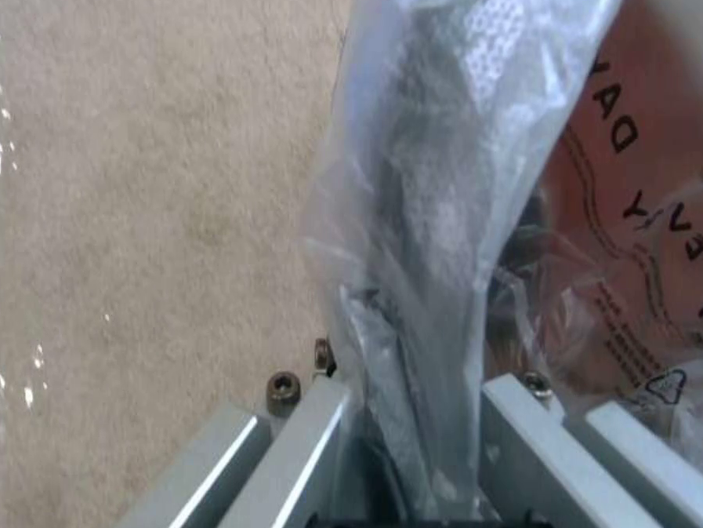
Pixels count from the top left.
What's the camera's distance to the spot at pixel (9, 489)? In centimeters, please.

34.9

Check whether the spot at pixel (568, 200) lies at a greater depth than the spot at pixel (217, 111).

No

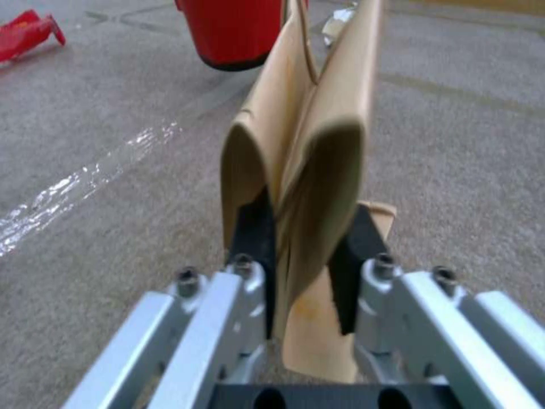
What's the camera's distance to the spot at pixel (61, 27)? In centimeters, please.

67.2

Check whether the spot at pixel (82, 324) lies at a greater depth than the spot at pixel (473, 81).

No

